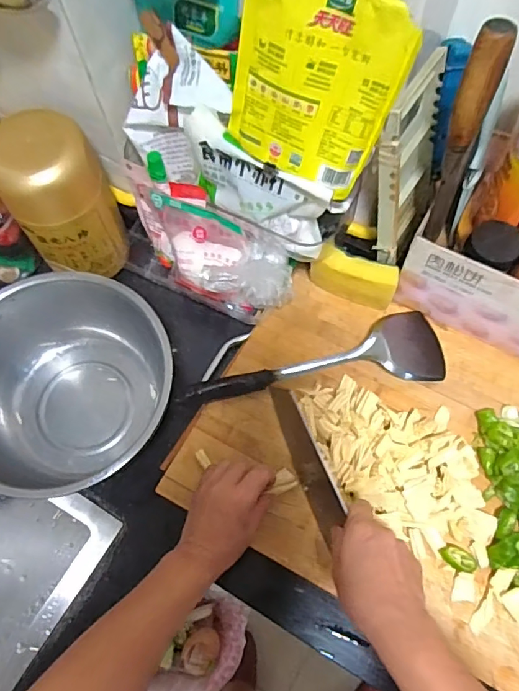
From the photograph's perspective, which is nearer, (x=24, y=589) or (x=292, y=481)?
(x=292, y=481)

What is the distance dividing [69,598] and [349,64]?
1.891 ft

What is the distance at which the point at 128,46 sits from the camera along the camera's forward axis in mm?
551

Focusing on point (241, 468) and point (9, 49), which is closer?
point (241, 468)

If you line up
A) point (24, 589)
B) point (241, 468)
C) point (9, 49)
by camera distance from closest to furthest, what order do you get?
point (241, 468), point (9, 49), point (24, 589)

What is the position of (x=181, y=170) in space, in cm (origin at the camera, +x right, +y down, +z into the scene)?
(-8.8, -19.0, 58.3)

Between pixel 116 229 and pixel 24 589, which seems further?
pixel 24 589

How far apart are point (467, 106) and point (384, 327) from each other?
0.777 feet

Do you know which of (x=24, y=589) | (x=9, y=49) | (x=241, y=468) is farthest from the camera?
(x=24, y=589)

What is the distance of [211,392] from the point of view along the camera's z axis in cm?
56.3

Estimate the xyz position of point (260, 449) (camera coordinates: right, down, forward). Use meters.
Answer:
(0.000, 0.120, 0.549)

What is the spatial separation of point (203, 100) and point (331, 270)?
0.216 m

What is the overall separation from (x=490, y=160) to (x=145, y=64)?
1.237 feet

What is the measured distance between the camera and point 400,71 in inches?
17.11

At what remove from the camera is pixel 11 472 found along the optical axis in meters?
0.548

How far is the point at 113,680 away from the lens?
33.6cm

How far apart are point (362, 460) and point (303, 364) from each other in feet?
0.436

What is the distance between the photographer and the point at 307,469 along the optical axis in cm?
53.5

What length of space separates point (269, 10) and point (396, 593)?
0.467 metres

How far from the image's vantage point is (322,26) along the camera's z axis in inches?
16.84

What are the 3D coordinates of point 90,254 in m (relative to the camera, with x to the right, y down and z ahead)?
(-0.200, -0.103, 0.599)

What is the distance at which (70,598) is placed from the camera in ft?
1.645

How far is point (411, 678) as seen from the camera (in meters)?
0.328
